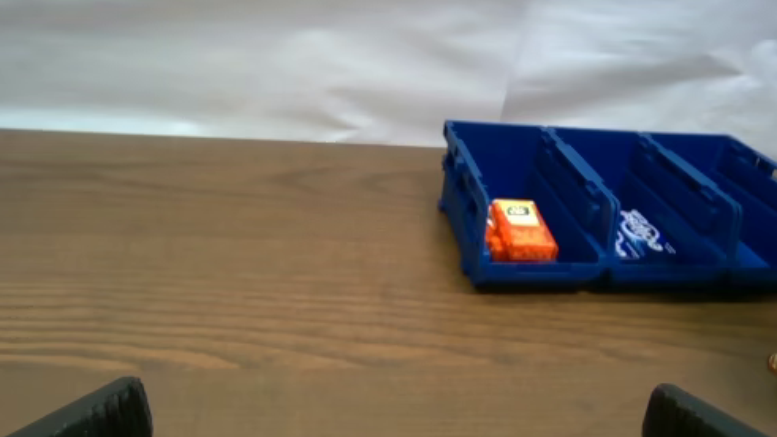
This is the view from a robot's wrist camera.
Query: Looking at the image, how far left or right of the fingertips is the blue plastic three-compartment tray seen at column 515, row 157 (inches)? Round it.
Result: I need to move sideways to line up with the blue plastic three-compartment tray seen at column 515, row 157, and the move is 4 in right.
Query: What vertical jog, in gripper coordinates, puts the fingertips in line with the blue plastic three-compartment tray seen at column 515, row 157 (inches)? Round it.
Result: The up/down offset of the blue plastic three-compartment tray seen at column 515, row 157 from the tool axis, in the end effector's frame, is 4 in down.
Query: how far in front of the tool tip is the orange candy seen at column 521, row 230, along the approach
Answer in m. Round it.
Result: The orange candy seen at column 521, row 230 lies ahead of the gripper tips, along the gripper axis, by 0.28 m.
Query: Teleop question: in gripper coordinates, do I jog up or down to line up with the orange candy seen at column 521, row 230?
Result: In the gripper's frame, pointing straight at the orange candy seen at column 521, row 230 requires the gripper to move down.
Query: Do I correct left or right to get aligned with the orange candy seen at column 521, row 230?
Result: Relative to the gripper, the orange candy seen at column 521, row 230 is on the right.
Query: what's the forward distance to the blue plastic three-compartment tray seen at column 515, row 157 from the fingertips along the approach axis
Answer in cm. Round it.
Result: Depth-wise, along the approach, the blue plastic three-compartment tray seen at column 515, row 157 lies in front of the fingers by 42 cm.
